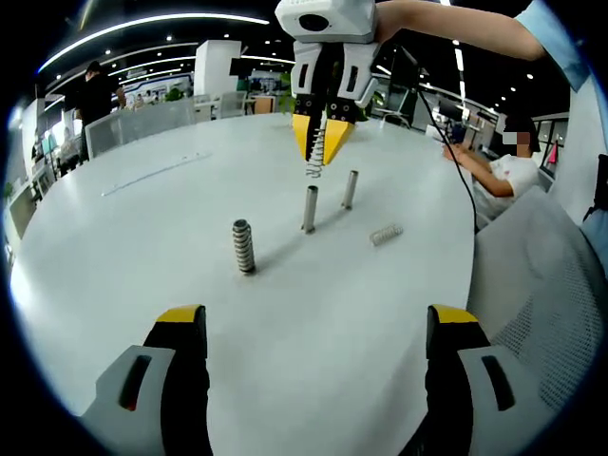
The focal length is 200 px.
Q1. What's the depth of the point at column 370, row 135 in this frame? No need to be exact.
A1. Around 0.85m.

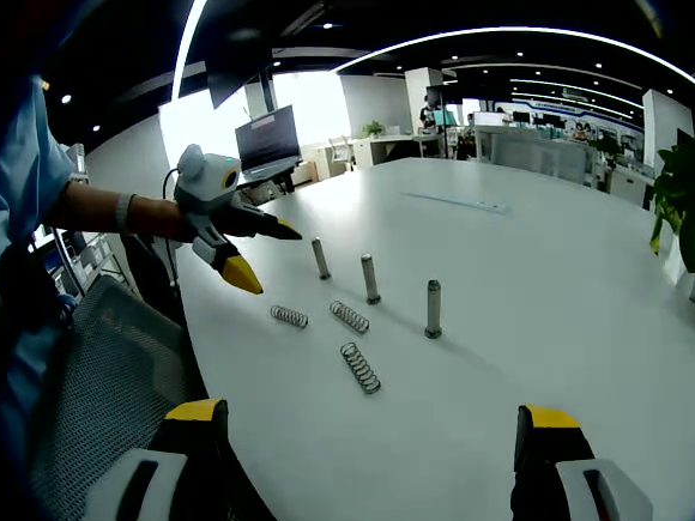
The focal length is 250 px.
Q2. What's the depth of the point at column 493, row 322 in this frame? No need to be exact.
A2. Around 0.22m.

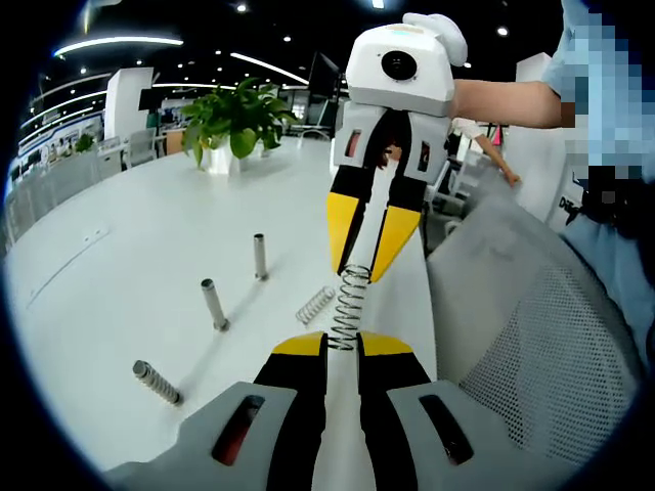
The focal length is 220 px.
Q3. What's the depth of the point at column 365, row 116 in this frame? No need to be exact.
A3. Around 0.15m.

